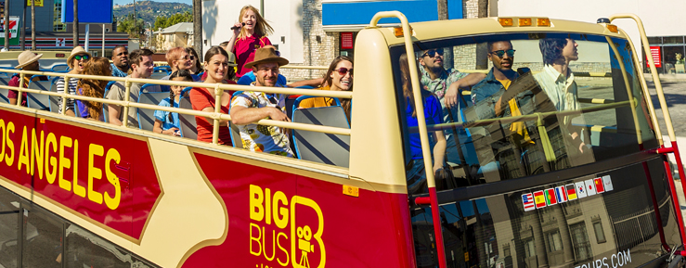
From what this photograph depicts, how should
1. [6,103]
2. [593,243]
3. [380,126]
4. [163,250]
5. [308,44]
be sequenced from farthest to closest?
[308,44] → [6,103] → [163,250] → [593,243] → [380,126]

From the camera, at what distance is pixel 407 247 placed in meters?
2.47

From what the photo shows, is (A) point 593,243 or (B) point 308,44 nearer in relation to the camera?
(A) point 593,243

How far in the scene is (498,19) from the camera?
300 centimetres

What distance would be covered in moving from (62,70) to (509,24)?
306 inches

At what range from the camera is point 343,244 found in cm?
269

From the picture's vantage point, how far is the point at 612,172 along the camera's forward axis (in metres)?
3.21

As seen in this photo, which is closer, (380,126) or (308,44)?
(380,126)

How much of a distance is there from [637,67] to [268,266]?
2.30 metres

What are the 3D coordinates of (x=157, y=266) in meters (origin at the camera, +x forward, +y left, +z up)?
(3.88, 1.14, -0.81)

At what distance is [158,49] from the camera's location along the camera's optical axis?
2557 inches

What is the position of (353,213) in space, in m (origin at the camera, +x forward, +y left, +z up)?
(2.64, -0.04, -0.33)

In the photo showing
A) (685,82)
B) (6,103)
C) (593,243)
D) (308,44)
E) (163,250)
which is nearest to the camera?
(593,243)

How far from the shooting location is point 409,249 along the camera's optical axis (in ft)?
8.12

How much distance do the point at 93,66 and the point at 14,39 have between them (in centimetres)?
7774

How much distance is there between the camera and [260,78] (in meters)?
4.33

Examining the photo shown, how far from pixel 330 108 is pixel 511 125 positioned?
102 centimetres

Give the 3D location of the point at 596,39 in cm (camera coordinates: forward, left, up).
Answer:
(347, -138, 52)

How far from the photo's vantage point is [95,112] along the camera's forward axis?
18.7 ft

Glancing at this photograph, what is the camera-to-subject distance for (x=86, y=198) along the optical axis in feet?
15.1

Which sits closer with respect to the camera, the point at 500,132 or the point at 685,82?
the point at 500,132

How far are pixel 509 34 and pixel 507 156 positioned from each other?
2.12ft

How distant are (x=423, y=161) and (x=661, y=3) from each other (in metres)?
29.6
